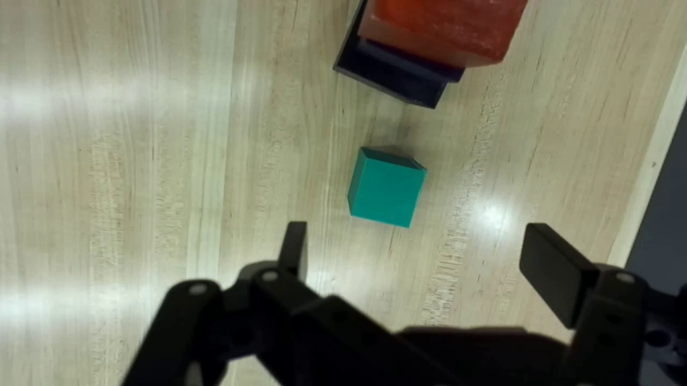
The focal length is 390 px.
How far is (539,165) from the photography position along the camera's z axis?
32.9 cm

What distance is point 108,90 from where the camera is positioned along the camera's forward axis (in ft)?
0.962

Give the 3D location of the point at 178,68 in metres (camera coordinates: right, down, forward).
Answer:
(-0.123, -0.092, 0.292)

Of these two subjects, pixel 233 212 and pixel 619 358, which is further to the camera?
pixel 233 212

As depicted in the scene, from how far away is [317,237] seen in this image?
33.4 centimetres

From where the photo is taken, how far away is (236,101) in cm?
30.0

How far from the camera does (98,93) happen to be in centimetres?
29.3

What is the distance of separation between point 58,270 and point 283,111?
0.761 ft

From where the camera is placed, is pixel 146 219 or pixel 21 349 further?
pixel 21 349

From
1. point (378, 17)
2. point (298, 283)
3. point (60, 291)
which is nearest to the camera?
point (298, 283)

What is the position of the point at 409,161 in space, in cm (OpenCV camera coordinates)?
(5.0, -2.4, 29.7)

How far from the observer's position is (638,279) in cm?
11.5

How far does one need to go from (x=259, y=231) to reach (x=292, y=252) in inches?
8.21

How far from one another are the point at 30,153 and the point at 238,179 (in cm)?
15.7

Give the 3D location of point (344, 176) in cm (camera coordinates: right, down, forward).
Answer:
(0.1, -1.4, 32.1)

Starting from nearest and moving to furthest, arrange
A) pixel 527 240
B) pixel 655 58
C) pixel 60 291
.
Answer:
pixel 527 240
pixel 655 58
pixel 60 291

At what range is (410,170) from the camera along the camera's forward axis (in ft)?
0.900

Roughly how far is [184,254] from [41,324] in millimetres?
143

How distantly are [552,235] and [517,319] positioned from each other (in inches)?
10.48

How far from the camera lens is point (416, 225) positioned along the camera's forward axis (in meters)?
0.338

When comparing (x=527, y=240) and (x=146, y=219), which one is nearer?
(x=527, y=240)

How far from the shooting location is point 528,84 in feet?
1.018

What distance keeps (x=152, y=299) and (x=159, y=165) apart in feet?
0.393
